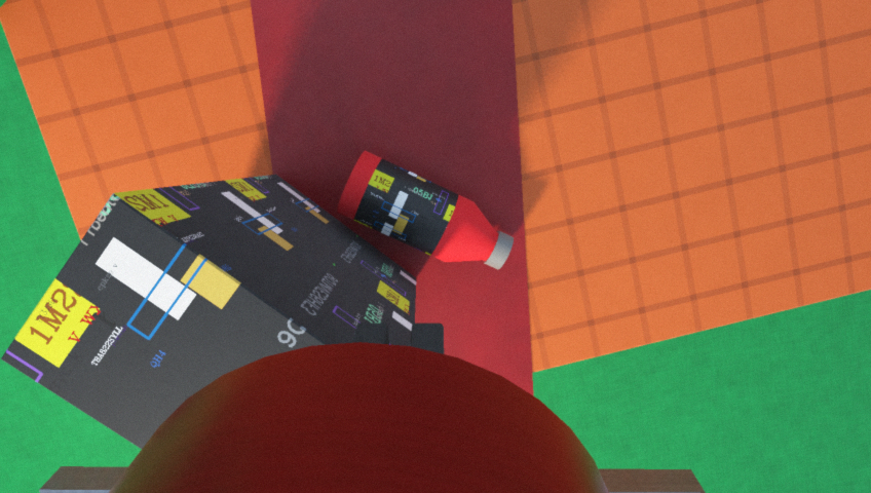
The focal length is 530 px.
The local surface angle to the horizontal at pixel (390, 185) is 28°.
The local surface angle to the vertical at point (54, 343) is 90°.
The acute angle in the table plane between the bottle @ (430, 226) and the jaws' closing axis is 25°.
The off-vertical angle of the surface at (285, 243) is 0°.
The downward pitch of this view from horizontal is 80°.
